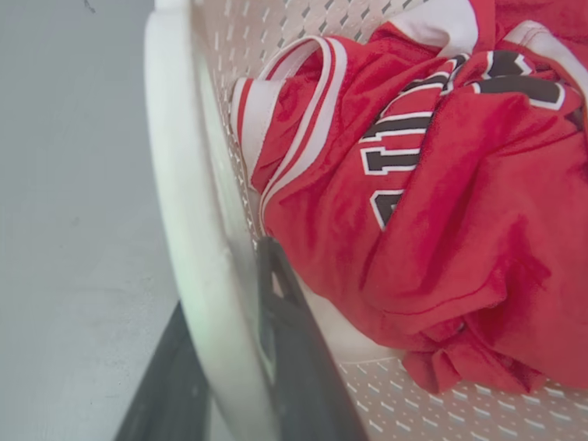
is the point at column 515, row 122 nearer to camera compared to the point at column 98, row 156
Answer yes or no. yes
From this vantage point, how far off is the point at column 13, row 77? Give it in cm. 24.3 cm
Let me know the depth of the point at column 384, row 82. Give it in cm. 22.5 cm
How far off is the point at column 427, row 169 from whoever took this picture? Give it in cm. 20.4 cm
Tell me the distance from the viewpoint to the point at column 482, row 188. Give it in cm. 20.3 cm
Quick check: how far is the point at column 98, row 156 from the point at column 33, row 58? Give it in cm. 8.4 cm
